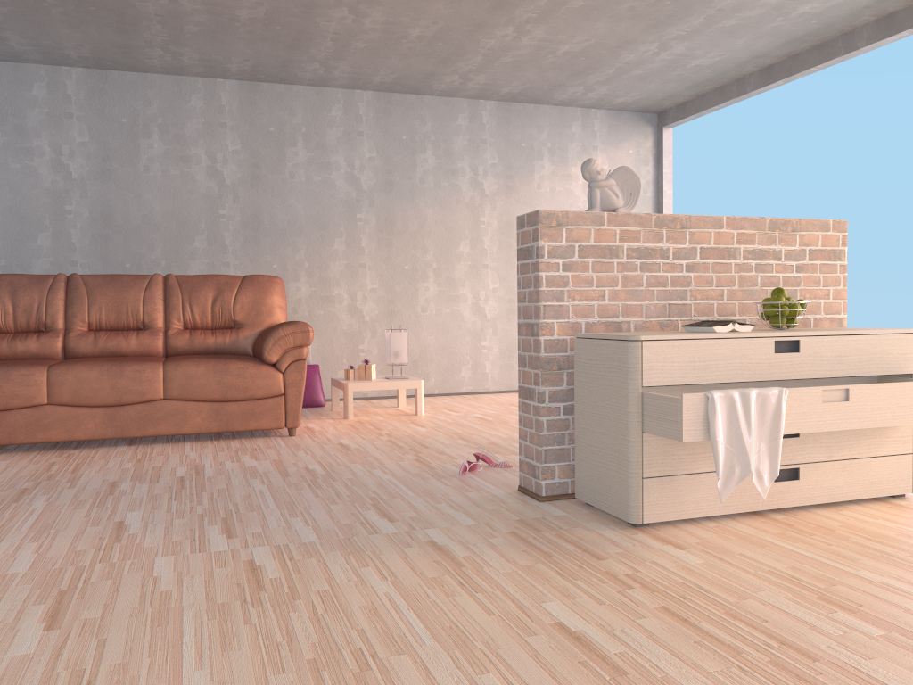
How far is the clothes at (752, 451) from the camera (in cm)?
237.0
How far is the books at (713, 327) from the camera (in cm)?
277.0
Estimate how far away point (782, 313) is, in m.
2.880
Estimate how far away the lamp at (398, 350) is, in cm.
553.2
